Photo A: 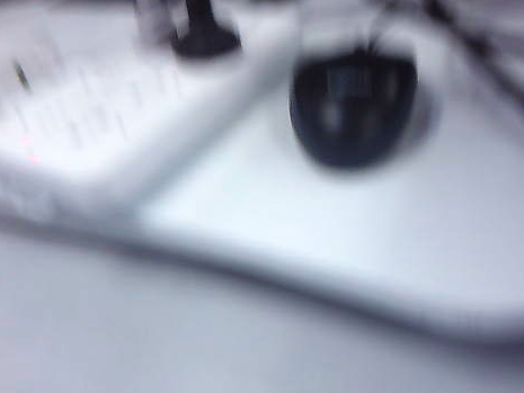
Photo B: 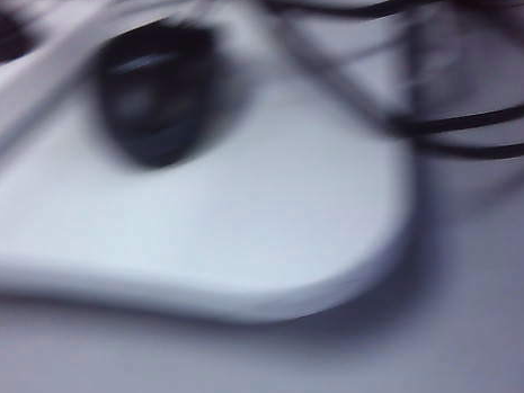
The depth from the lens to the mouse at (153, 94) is 21.5cm.
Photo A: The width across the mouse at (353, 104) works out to 6.1cm.
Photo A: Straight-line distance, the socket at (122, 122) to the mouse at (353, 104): 10.5cm.
